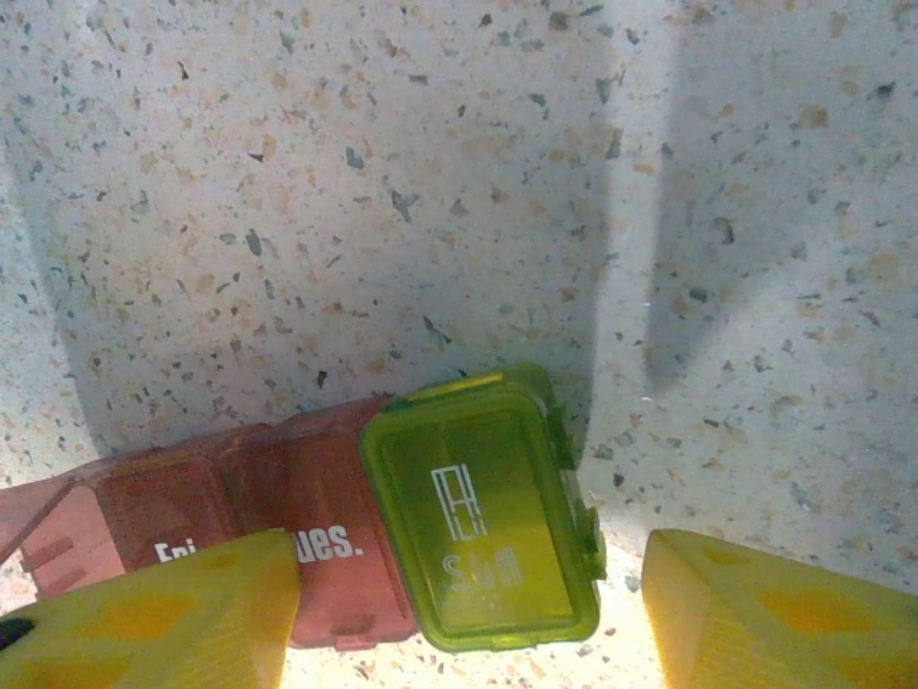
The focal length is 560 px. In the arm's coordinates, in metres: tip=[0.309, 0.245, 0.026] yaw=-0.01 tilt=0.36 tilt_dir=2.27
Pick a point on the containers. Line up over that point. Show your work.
Containers: pixel (343, 531)
Where the gripper would land: (469, 558)
Offset right in the image ≈ -0.019 m
Offset up in the image ≈ 0.006 m
Image right, in the arm's axes = (cos(yaw), sin(yaw)) = (cos(-0.01), sin(-0.01)) = (1.000, -0.010)
Image up, in the arm's axes = (-sin(yaw), cos(yaw)) = (0.010, 1.000)
Move = offset right × image right + offset up × image up = -0.019 × (1.000, -0.010) + 0.006 × (0.010, 1.000) = (-0.019, 0.006) m
Goal = tip + move = (0.309, 0.245) + (-0.019, 0.006) = (0.290, 0.251) m
Length of the move = √((-0.019)² + 0.006²) = 0.01992 m
Lined up to begin with (within 0.02 m)? 0.01992 < 0.02, so yes
